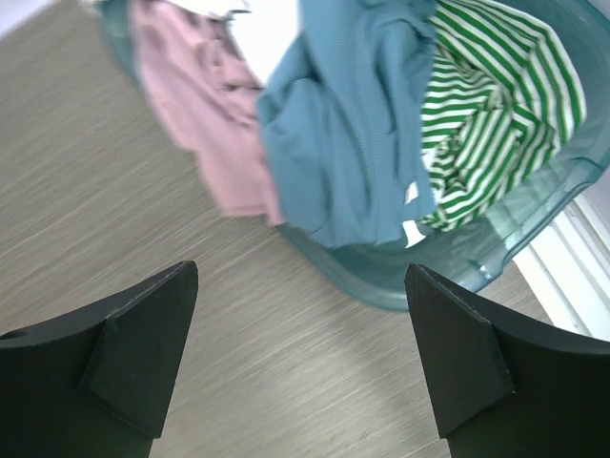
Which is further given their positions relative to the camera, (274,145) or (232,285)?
(232,285)

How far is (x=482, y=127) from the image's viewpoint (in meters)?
0.288

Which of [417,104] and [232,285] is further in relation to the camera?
[232,285]

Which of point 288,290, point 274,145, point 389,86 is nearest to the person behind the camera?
point 274,145

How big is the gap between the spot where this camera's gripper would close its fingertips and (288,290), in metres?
0.192

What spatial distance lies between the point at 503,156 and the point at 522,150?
0.014m

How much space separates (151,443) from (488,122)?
11.67 inches

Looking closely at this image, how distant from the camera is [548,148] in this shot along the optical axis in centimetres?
26.5

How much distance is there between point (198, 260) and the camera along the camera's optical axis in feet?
1.141

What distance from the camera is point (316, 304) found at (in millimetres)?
333

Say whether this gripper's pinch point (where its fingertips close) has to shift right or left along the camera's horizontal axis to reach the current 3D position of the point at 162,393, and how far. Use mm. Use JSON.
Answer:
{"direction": "left", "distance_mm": 42}

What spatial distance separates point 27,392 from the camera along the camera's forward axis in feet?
0.198

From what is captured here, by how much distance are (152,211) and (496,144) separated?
305 millimetres

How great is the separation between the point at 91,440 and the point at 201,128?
198 mm

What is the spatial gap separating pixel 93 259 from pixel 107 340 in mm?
320

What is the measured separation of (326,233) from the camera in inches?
9.60

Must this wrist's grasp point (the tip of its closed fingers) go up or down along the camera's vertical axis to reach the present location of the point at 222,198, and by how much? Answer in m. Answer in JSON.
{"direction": "up", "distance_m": 0.037}

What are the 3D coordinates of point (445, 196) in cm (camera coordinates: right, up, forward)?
(10.8, 2.5, 28.9)

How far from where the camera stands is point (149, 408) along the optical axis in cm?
10.6

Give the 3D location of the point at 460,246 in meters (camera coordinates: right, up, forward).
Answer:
(0.112, -0.013, 0.269)

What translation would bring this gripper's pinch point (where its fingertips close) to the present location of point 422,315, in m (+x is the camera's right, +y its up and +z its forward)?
(0.042, -0.012, -0.022)

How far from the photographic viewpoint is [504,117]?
11.21 inches

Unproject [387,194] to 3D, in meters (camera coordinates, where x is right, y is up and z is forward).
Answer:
(0.052, 0.022, 0.240)

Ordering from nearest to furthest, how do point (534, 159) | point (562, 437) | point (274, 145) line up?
point (562, 437), point (274, 145), point (534, 159)

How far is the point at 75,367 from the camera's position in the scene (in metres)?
0.072

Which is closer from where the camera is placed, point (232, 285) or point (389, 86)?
point (389, 86)

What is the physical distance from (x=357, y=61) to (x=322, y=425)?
29.3 centimetres
